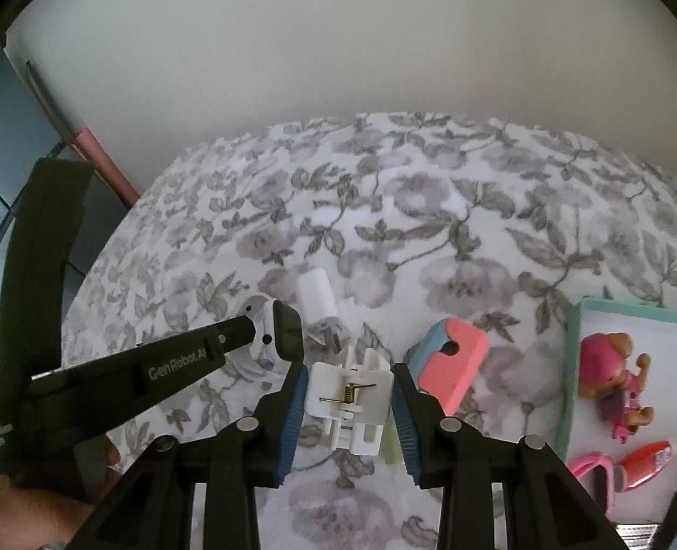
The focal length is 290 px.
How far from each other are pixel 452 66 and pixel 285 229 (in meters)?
0.341

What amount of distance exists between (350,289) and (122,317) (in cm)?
36.8

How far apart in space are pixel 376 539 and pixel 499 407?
0.121 meters

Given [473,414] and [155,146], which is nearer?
[473,414]

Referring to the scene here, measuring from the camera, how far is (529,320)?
0.572 feet

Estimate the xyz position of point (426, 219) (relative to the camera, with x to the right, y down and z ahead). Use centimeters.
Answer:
(8.1, -5.2, 25.5)

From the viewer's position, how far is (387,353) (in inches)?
7.88

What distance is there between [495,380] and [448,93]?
40.3cm

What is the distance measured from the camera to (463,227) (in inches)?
9.33

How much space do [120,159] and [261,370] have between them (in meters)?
1.429

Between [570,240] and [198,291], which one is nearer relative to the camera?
[570,240]

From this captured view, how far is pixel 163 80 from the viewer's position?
529 mm

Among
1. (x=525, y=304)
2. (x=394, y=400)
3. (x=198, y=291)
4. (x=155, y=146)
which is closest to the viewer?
(x=394, y=400)

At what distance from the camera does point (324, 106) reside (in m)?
0.468

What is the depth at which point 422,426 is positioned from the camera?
0.239 feet

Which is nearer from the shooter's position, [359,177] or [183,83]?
[359,177]

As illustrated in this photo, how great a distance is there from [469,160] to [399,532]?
35.3cm

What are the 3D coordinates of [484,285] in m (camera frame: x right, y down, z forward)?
(0.112, 0.007, 0.202)

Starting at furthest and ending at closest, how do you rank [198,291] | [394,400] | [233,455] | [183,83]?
[183,83]
[198,291]
[394,400]
[233,455]

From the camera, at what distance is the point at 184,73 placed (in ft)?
1.633

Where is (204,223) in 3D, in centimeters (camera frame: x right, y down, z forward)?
(-20.1, -7.9, 39.4)

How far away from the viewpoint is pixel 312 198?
32.9 centimetres

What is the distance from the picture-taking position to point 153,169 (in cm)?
95.7
